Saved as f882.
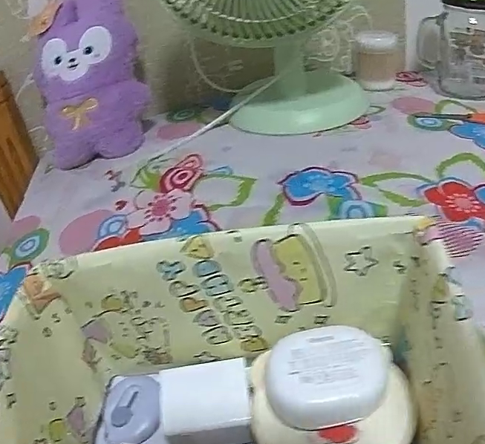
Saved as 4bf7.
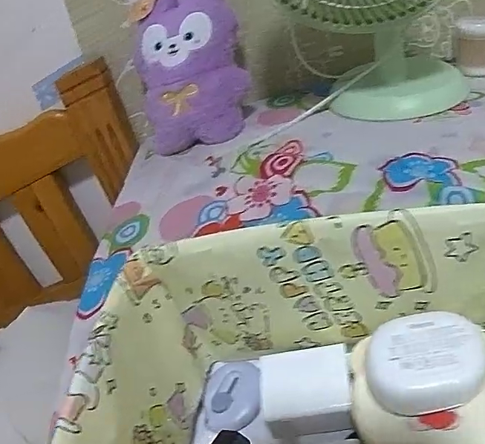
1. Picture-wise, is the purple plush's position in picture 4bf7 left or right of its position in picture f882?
Right.
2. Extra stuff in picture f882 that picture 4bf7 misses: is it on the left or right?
Right.
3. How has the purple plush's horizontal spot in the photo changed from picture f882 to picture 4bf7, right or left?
Right.
